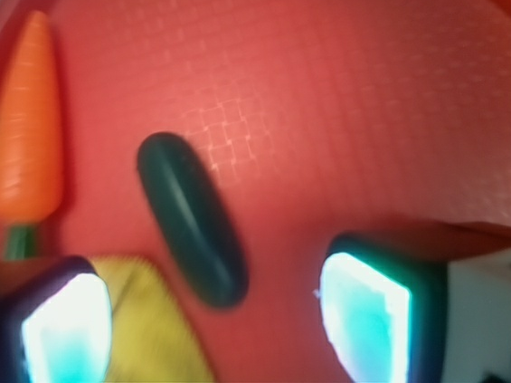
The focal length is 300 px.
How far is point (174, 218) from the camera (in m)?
0.11
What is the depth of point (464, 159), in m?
0.11
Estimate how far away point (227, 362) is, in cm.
11.8
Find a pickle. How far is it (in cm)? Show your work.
Pixel: (193, 218)
Opposite edges: (153, 135), (233, 306)
Size in pixels = √((233 - 153)² + (306 - 135)²) = 189 px
Real size ≈ 7.2 cm
Distance from the camera = focal length · real size / size in pixels = 300 · 7.2 / 189 = 11.4 cm
